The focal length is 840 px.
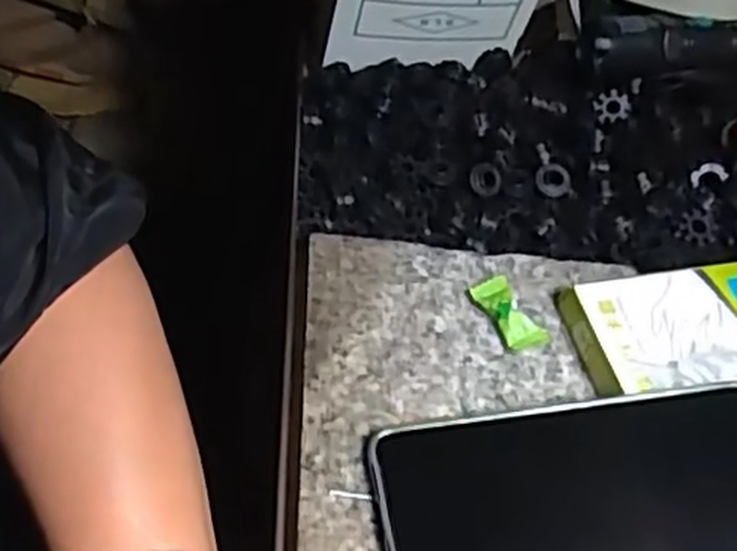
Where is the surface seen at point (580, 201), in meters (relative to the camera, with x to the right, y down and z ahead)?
(0.111, -0.042, 0.485)

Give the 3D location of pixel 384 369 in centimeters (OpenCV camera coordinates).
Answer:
(0.4, 4.1, 38.9)

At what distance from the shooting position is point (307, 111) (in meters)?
0.471

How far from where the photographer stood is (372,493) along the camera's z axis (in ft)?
1.172

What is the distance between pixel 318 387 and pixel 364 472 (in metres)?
0.041

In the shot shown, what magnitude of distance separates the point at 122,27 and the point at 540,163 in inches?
30.54

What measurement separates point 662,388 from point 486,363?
0.071 meters

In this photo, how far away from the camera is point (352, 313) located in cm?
40.3

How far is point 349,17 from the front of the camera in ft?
1.575

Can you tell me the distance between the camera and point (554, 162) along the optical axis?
0.482 metres

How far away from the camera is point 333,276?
412 mm

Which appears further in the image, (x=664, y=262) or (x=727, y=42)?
(x=727, y=42)

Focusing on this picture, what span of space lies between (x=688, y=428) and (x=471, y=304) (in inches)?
4.01

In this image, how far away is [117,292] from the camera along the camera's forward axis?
30.6 centimetres

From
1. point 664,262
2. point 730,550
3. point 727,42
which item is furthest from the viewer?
point 727,42

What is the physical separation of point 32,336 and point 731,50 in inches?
15.71

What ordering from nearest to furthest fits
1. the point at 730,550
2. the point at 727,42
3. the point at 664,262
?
the point at 730,550 → the point at 664,262 → the point at 727,42

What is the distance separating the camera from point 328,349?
1.279 ft

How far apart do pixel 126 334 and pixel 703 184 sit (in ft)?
1.056

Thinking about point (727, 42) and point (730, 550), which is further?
point (727, 42)

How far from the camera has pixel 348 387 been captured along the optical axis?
380mm

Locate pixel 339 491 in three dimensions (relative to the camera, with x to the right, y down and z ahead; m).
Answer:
(-0.014, 0.087, 0.353)
